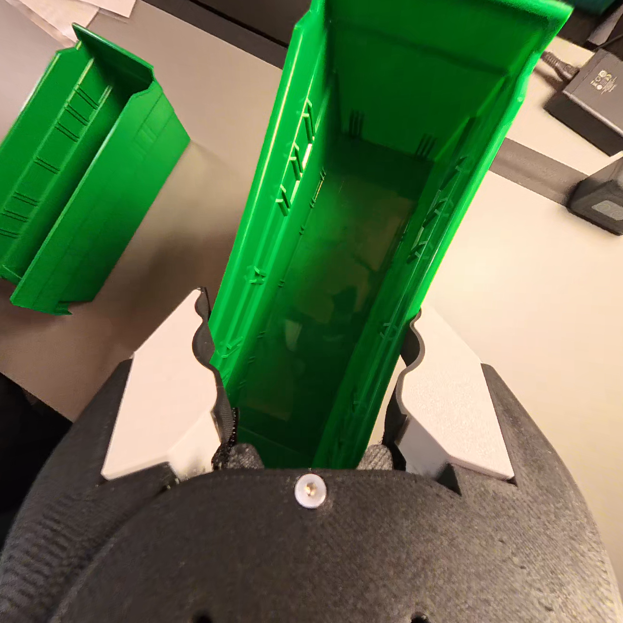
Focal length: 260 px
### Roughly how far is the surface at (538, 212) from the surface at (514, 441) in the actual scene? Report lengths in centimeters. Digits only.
38.2

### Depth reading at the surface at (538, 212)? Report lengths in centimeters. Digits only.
32.5

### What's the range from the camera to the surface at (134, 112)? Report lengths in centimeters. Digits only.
27.3

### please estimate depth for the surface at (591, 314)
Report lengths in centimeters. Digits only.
31.5

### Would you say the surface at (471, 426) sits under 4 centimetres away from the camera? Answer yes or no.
no

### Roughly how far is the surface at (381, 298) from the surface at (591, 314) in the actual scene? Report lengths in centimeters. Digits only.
31.6

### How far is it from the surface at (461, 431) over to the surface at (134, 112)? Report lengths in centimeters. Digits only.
38.6

